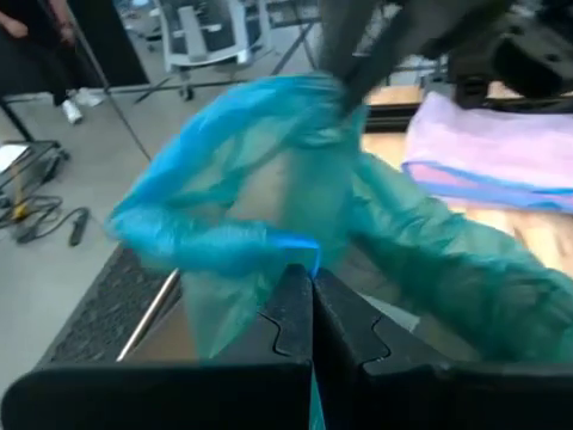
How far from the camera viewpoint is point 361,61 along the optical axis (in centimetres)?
13.8

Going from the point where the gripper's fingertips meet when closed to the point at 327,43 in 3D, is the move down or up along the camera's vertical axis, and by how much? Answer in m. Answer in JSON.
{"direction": "up", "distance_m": 0.082}

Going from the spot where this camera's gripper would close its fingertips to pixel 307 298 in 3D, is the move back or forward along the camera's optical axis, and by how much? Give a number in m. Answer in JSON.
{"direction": "back", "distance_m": 0.027}

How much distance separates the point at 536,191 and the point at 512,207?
0.114 feet

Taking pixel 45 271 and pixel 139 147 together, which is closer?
pixel 45 271

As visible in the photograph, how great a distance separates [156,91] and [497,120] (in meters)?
3.14

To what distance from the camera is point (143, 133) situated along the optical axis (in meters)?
2.73

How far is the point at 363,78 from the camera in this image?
13.8cm

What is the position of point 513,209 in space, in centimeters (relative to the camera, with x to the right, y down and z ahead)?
(31.0, -0.7, 53.0)

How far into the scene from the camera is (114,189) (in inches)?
89.99

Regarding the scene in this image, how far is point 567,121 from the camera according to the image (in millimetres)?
592

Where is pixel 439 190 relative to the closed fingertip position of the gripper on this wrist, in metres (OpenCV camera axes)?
(0.219, -0.056, 0.468)

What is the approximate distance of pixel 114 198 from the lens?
221.1 centimetres

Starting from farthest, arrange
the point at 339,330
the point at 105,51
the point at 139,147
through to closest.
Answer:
1. the point at 105,51
2. the point at 139,147
3. the point at 339,330

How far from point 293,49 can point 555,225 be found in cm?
296.0

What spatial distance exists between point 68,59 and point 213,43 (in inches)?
75.02

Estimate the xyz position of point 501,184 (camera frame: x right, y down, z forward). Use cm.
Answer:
(30.0, -4.2, 54.2)

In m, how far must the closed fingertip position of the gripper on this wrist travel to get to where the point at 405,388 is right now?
0.06

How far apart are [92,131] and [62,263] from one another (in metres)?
1.41

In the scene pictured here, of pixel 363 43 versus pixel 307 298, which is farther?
pixel 363 43

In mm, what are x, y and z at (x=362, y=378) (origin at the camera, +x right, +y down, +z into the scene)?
(12, 25, 60)

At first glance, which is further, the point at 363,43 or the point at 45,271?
the point at 45,271

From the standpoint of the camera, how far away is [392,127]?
0.72m

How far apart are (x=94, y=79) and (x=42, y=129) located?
0.61 m

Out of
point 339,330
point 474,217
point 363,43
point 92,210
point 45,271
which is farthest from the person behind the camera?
point 92,210

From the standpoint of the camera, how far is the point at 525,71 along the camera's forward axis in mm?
176

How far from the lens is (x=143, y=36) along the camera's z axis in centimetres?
372.7
